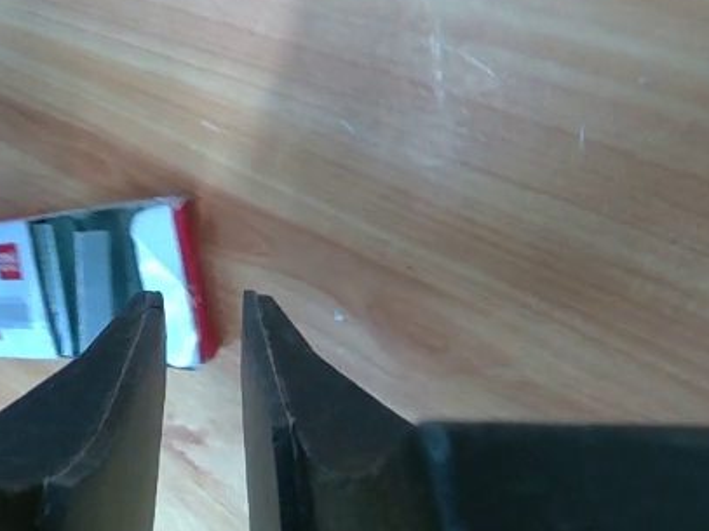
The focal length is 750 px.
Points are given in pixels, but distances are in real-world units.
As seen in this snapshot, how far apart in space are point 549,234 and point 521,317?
1.7cm

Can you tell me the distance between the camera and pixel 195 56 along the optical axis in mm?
158

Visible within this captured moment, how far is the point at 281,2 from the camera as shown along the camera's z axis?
0.481ft

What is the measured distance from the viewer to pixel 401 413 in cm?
16.2

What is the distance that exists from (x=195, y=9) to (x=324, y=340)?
7.7 centimetres

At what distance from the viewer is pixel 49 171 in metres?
0.185

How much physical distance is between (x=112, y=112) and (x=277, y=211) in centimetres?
5.0

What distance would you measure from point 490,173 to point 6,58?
127 millimetres

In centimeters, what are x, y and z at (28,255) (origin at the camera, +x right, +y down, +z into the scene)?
(-8.3, -0.2, 18.0)

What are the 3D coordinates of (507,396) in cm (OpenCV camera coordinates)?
(2.8, 2.4, 15.1)

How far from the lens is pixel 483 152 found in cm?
14.0

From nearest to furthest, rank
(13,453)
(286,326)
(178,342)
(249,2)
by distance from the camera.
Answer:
1. (13,453)
2. (286,326)
3. (249,2)
4. (178,342)

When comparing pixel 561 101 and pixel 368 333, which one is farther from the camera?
pixel 368 333

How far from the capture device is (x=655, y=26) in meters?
0.124

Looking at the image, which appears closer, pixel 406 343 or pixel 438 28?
pixel 438 28

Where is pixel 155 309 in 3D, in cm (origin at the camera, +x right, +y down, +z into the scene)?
(-3.7, 0.8, 13.8)

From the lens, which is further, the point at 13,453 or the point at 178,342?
the point at 178,342

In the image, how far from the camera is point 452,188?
14.4 cm

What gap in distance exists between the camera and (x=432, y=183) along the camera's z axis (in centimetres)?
14.5

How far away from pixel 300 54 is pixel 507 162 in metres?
0.045

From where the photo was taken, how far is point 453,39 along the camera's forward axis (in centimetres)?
13.6

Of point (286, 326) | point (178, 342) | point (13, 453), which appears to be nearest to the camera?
point (13, 453)

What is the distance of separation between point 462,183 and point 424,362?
0.037 m
